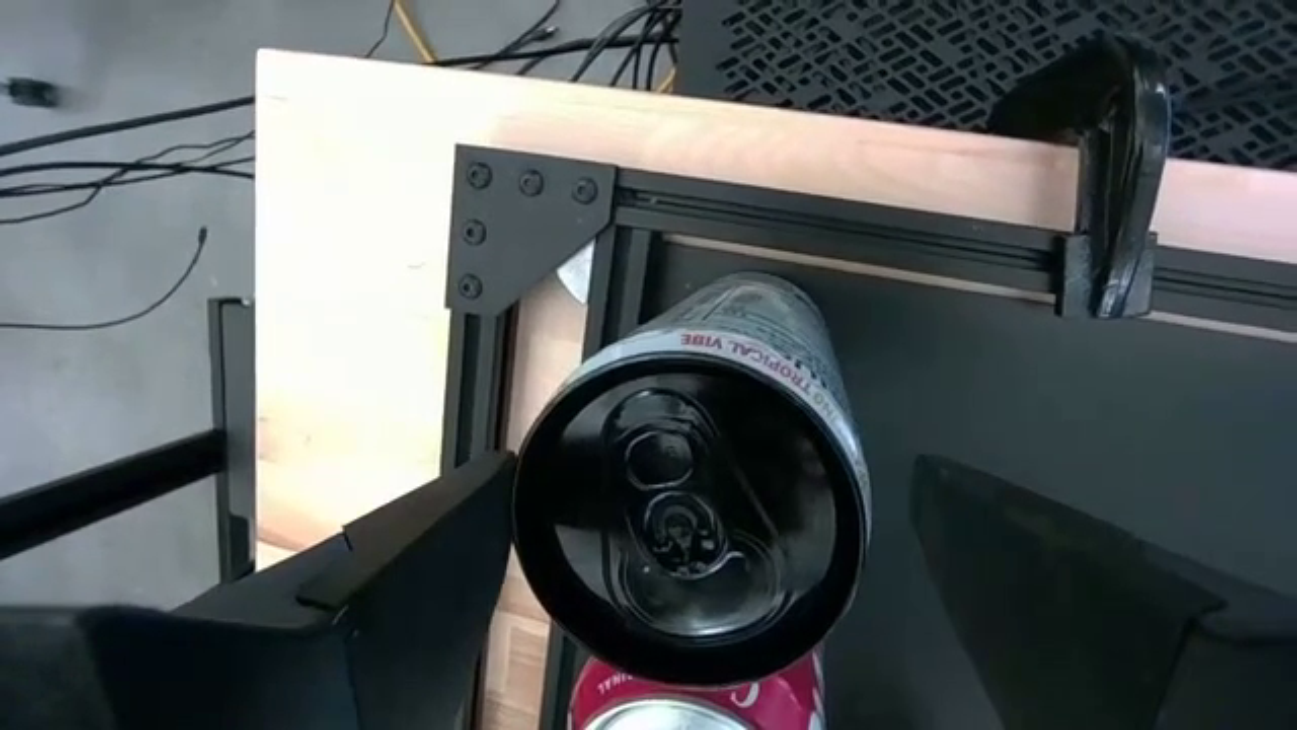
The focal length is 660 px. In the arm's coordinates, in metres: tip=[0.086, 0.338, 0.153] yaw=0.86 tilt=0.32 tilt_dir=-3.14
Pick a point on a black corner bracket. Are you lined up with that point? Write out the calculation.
Black corner bracket: pixel (525, 224)
Going straight down, the gripper lands at: (714, 485)
Error right in the picture ≈ -0.082 m
Error up in the picture ≈ 0.057 m
Picture right, in the arm's axes = (cos(yaw), sin(yaw)) = (cos(0.86), sin(0.86)) = (0.652, 0.758)
Picture up, in the arm's axes = (-sin(yaw), cos(yaw)) = (-0.758, 0.652)
Move = error right · picture right + error up · picture up = -0.082 · (0.652, 0.758) + 0.057 · (-0.758, 0.652) = (-0.097, -0.025) m
Target = tip + move = (0.086, 0.338) + (-0.097, -0.025) = (-0.011, 0.313) m
Distance to move = √((-0.097)² + (-0.025)²) = 0.100 m
Lined up (within 0.02 m)? 0.100 ≥ 0.02, so no
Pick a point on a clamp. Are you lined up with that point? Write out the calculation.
Clamp: pixel (1105, 183)
Going straight down, the gripper lands at: (714, 485)
Error right in the picture ≈ 0.099 m
Error up in the picture ≈ 0.064 m
Picture right, in the arm's axes = (cos(yaw), sin(yaw)) = (cos(0.86), sin(0.86)) = (0.652, 0.758)
Picture up, in the arm's axes = (-sin(yaw), cos(yaw)) = (-0.758, 0.652)
Move = error right · picture right + error up · picture up = 0.099 · (0.652, 0.758) + 0.064 · (-0.758, 0.652) = (0.016, 0.117) m
Target = tip + move = (0.086, 0.338) + (0.016, 0.117) = (0.102, 0.455) m
Distance to move = √(0.016² + 0.117²) = 0.118 m
Lined up (within 0.02 m)? 0.118 ≥ 0.02, so no
